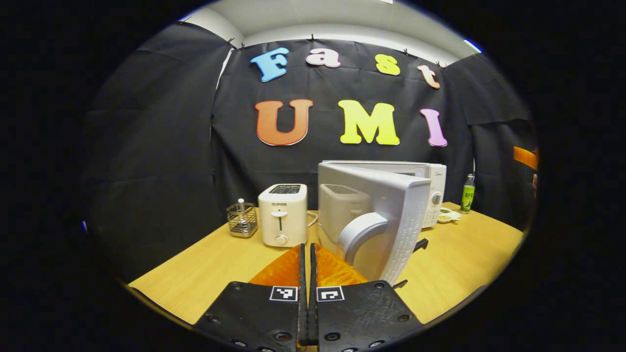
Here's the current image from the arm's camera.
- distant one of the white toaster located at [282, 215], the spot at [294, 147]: the spot at [294, 147]
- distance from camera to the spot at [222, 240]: 14.6 in
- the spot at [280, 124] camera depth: 29.5 in
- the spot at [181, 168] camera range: 21.3 in
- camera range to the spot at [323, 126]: 29.9 in
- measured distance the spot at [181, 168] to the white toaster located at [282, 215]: 23.2 in
